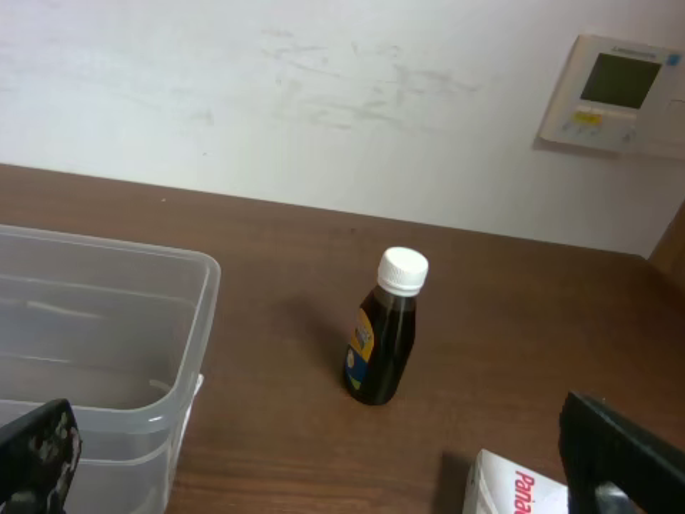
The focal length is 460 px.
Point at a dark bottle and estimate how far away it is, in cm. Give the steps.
Pixel: (380, 349)
Edge pixels: (358, 317), (413, 334)
Apparent span = √((413 - 358)² + (334 - 317)²) = 58 px
Real span ≈ 3.8 cm
Distance from the camera = focal length × real span / apparent span = 460 × 3.8 / 58 = 30.1 cm
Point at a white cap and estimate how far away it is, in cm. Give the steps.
Pixel: (406, 264)
Edge pixels: (395, 293), (410, 248)
Apparent span = √((410 - 395)² + (293 - 248)²) = 47 px
Real span ≈ 3.1 cm
Distance from the camera = focal length × real span / apparent span = 460 × 3.1 / 47 = 30.3 cm
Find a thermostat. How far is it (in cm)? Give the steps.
Pixel: (617, 83)
Edge pixels: (601, 148), (620, 41)
Apparent span = √((620 - 601)² + (148 - 41)²) = 109 px
Real span ≈ 13.1 cm
Distance from the camera = focal length × real span / apparent span = 460 × 13.1 / 109 = 55.3 cm
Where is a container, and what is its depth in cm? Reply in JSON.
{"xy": [9, 319], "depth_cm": 29.6}
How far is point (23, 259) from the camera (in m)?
0.276
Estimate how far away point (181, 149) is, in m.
0.600
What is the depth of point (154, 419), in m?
0.179
